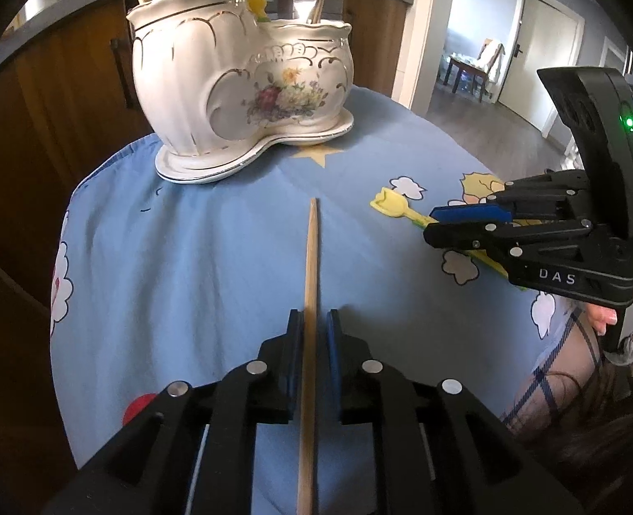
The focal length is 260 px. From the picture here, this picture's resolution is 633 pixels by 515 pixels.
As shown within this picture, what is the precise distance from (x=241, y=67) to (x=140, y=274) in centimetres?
14.0

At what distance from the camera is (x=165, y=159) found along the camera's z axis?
0.173 m

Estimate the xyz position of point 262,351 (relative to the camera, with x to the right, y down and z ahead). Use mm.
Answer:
(-20, 35, 91)

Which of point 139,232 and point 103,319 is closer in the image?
point 103,319

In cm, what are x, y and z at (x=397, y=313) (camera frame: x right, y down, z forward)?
(4.4, 3.1, 13.3)

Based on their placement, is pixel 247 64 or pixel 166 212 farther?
pixel 166 212

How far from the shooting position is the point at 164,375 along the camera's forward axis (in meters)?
0.102

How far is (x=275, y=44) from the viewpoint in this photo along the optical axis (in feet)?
0.415

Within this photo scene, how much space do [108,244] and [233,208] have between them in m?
0.101

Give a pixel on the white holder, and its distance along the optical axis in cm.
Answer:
(240, 89), 12.7 cm

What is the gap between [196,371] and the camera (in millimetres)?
107

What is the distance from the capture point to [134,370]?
0.099 m

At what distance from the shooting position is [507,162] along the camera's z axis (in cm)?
131.6

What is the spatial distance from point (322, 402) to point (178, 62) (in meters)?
0.191

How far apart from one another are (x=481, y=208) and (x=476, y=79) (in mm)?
3332

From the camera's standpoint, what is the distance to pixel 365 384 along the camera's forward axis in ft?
0.247

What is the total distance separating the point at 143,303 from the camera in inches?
4.75

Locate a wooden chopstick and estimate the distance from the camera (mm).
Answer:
[311, 284], 139 mm

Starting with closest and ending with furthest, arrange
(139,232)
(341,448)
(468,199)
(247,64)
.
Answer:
(341,448)
(247,64)
(139,232)
(468,199)

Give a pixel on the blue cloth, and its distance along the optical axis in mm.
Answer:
(190, 255), 143 mm
